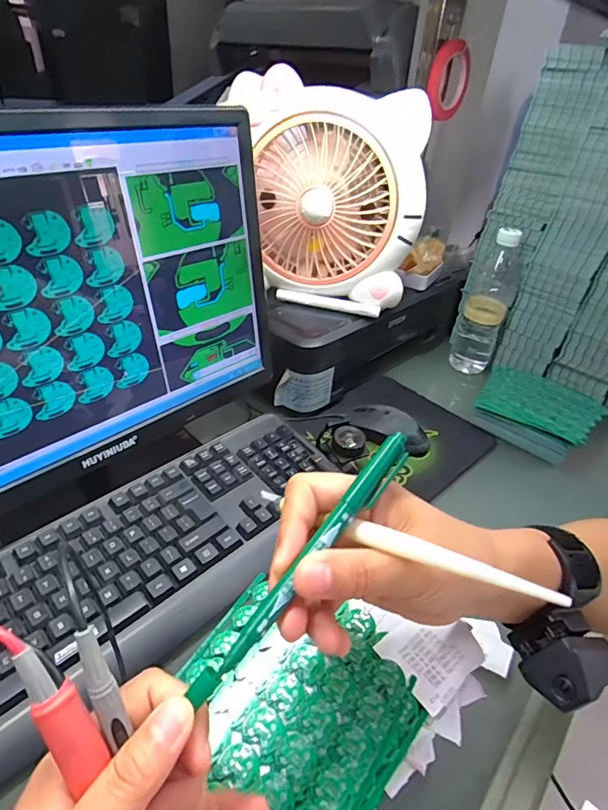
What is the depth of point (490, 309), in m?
0.69
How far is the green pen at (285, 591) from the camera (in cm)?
20.9
